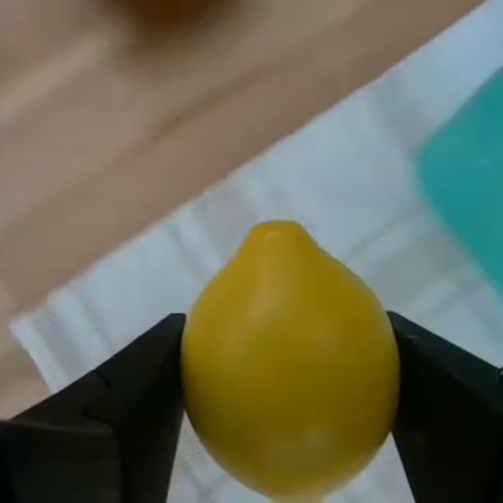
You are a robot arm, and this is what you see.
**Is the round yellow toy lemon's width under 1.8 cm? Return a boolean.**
False

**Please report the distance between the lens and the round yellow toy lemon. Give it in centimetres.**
Approx. 7.2 cm

